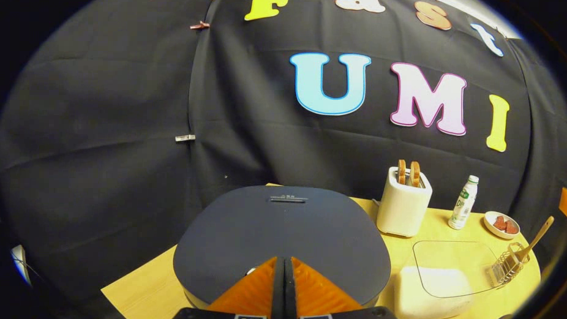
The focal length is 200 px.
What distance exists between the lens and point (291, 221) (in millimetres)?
207

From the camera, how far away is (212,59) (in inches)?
32.84

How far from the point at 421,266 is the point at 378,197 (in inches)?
18.12

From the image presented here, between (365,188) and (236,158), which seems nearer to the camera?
(365,188)

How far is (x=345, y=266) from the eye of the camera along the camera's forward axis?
0.135 m

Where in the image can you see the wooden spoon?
(535, 239)

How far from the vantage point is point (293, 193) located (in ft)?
0.904

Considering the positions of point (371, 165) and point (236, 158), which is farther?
point (236, 158)

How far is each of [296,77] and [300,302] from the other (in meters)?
0.817

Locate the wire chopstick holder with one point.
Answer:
(506, 264)

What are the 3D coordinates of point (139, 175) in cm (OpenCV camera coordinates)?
(-58.9, 5.9, 64.0)

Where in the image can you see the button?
[250, 270]

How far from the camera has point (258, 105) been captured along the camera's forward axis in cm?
79.8

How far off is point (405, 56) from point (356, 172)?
0.623 meters

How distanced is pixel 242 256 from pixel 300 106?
0.713 meters

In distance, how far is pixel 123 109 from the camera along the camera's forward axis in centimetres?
54.1

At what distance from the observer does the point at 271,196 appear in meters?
0.266

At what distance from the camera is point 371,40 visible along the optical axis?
626 millimetres

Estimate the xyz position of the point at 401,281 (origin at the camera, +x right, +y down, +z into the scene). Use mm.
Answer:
(215, 241, 234)
